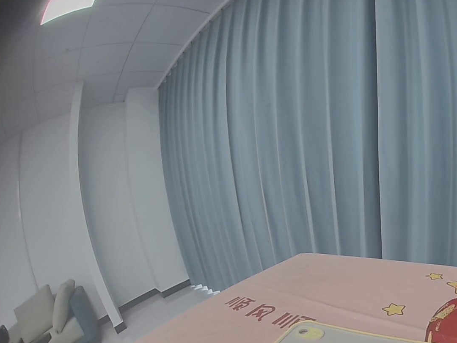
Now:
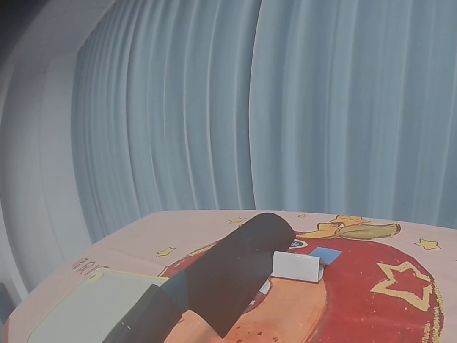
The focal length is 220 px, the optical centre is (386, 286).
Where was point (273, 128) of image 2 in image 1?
[402, 176]
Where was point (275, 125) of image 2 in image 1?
[403, 173]
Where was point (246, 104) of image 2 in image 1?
[373, 150]
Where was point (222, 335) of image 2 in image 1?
out of view
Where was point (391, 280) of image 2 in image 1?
out of view
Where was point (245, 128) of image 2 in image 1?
[372, 173]
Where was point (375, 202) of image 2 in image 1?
out of view
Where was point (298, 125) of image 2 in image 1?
[429, 174]
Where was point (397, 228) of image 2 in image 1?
out of view
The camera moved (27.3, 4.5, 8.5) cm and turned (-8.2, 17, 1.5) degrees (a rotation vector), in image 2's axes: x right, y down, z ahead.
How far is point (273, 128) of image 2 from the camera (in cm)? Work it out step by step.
Same point in image 1: (402, 176)
Lens distortion: too large to triangulate
Depth: about 75.0 cm
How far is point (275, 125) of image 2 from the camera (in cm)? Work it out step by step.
Same point in image 1: (403, 173)
Lens distortion: too large to triangulate
Depth: about 74.7 cm
